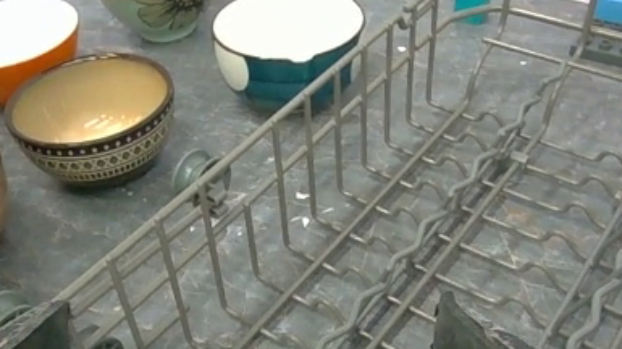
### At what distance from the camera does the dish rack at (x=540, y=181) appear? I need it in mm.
I'd estimate 450 millimetres.

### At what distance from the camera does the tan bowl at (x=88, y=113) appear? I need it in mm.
I'd estimate 505 millimetres.

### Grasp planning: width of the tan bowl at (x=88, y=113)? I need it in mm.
About 110 millimetres, judging by the image.

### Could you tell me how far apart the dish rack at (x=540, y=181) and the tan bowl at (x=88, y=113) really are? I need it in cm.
About 31.5 centimetres.

